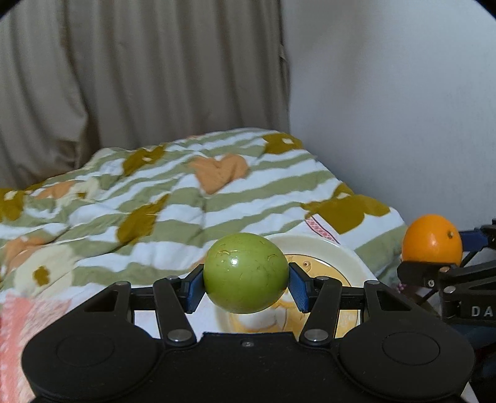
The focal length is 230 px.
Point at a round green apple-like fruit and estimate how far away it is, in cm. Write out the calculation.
Position in the image: (245, 269)
Edges: (203, 273), (288, 273)
Apparent size = 288 − 203 = 85 px
Actual size ≈ 4.9 cm
Depth = focal length × actual size ÷ apparent size = 230 × 4.9 ÷ 85 = 13.3 cm
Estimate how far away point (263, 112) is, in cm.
132.3
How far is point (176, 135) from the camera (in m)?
1.236
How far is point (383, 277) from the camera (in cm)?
53.5
